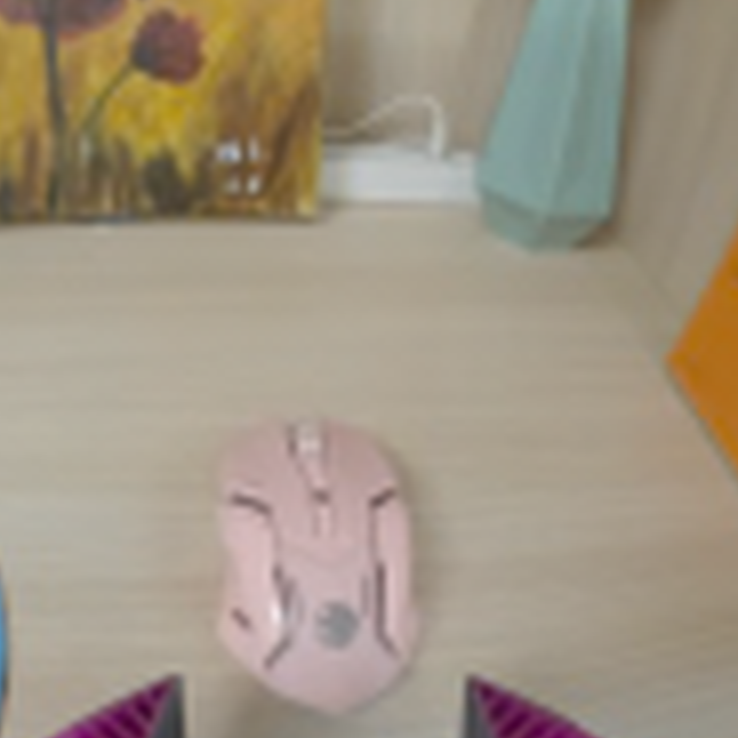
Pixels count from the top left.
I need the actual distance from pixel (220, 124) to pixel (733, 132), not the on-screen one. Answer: 31.8 centimeters
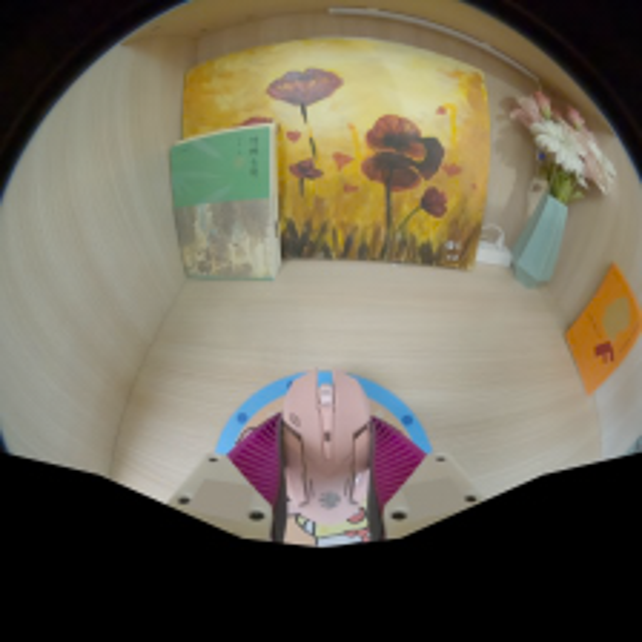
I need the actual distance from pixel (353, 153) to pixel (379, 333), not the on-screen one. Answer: 25.7 centimeters
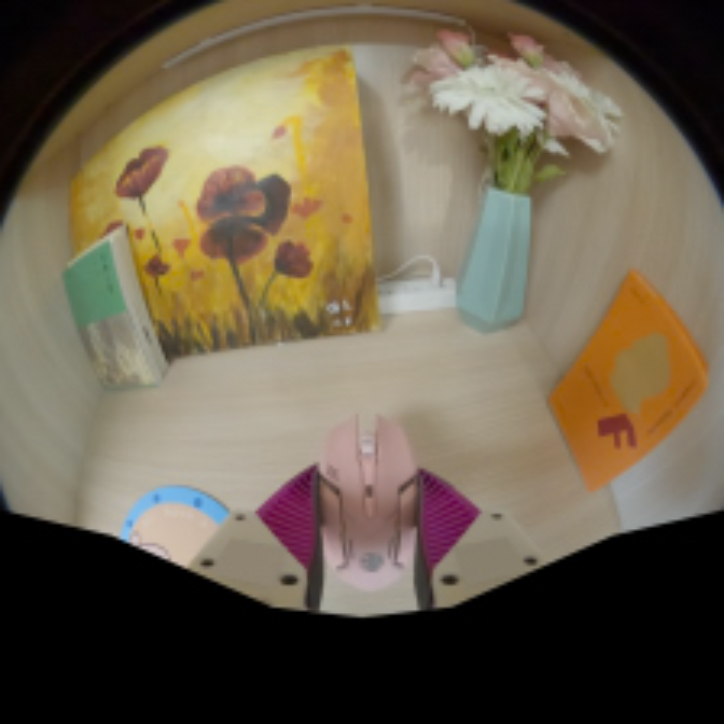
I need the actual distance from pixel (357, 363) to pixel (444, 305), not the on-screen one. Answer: 16.8 centimeters
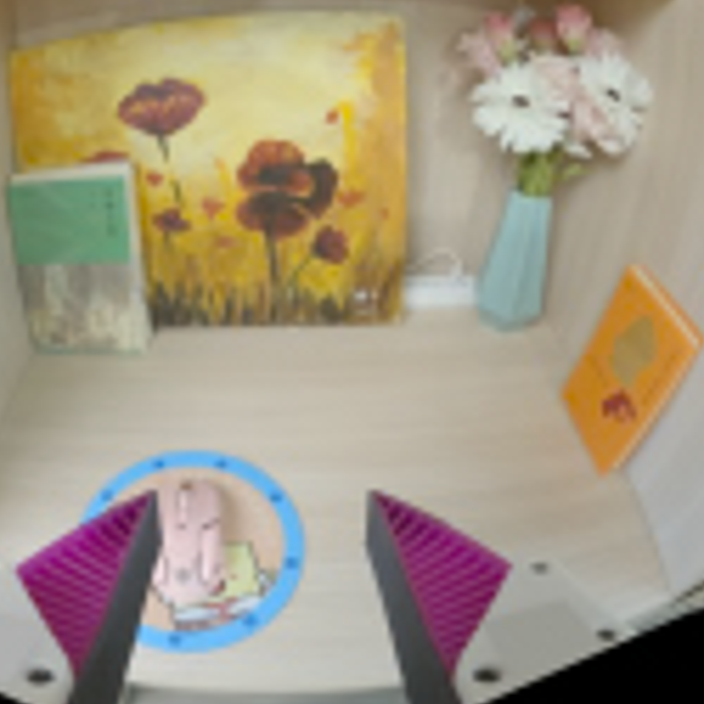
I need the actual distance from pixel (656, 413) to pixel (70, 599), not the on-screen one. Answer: 50.9 centimeters
